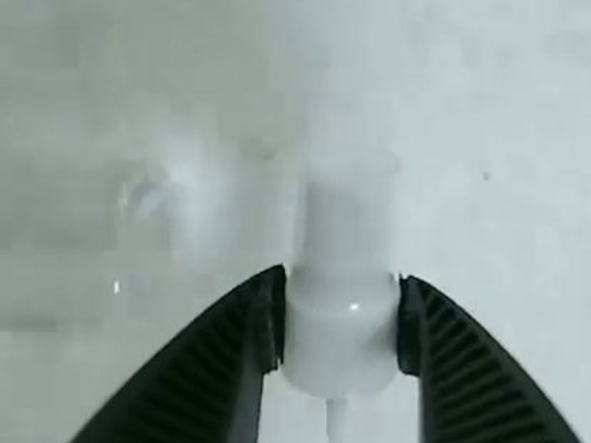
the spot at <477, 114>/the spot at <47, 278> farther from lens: The spot at <47, 278>
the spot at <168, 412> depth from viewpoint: 3.9 in
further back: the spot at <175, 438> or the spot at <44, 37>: The spot at <44, 37>
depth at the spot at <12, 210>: 7.1 in
